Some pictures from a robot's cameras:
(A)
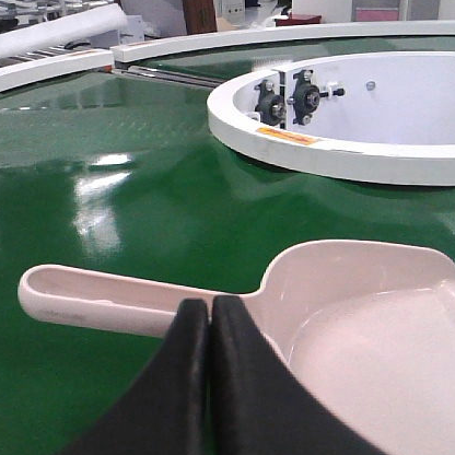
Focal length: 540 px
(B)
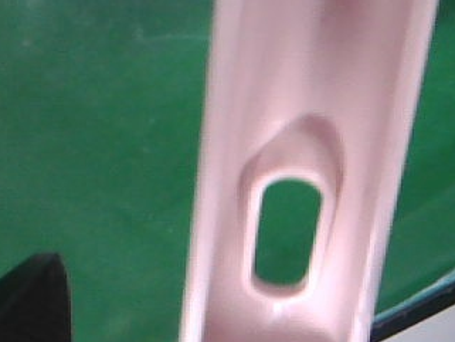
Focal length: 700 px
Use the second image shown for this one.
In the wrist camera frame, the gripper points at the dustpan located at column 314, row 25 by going up.
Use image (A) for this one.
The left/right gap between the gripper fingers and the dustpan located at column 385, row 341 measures 12 cm to the right.
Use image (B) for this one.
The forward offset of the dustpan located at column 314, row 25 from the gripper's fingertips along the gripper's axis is 3 cm.
